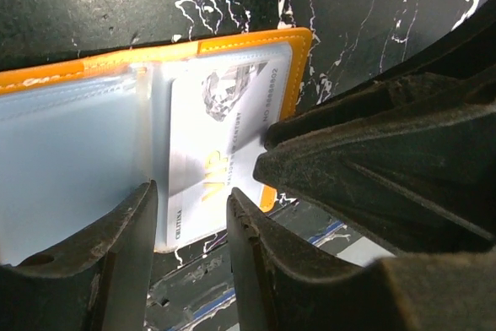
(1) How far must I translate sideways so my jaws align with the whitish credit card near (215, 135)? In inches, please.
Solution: 0.4 in right.
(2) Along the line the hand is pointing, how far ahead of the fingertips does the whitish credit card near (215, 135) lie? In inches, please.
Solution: 0.7 in.
